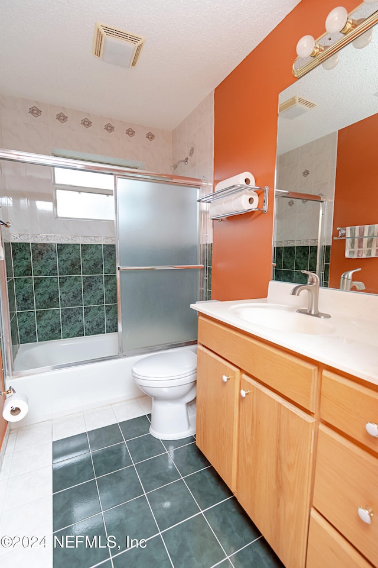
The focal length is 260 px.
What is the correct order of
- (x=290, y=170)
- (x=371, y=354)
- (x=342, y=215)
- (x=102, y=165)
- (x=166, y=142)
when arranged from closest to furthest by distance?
1. (x=371, y=354)
2. (x=342, y=215)
3. (x=290, y=170)
4. (x=102, y=165)
5. (x=166, y=142)

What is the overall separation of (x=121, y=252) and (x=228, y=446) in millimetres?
1366

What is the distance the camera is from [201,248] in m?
2.22

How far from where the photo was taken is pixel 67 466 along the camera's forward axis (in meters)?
1.38

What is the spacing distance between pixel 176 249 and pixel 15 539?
1778 millimetres

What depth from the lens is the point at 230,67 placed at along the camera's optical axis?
177 centimetres

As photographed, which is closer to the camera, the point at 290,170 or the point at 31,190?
the point at 290,170

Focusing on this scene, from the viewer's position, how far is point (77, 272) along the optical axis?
2514 millimetres

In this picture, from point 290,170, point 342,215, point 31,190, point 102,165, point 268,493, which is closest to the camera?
point 268,493

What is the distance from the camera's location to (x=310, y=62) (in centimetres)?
119

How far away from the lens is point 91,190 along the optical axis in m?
2.57

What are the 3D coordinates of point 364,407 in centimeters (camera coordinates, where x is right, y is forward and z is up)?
(40, 60, -28)

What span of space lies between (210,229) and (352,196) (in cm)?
117

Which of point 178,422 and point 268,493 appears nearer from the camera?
point 268,493

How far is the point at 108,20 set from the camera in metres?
1.42

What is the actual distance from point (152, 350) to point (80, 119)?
2151 millimetres

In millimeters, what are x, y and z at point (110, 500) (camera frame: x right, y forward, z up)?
(-360, 1188, -987)

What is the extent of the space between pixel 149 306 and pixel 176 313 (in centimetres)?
26

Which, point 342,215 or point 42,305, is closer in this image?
point 342,215

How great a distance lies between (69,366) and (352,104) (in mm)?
2147

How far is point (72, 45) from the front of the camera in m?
1.60

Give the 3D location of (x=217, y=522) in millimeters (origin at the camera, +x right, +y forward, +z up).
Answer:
(118, 1099, -1003)

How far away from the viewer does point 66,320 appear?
8.24 ft
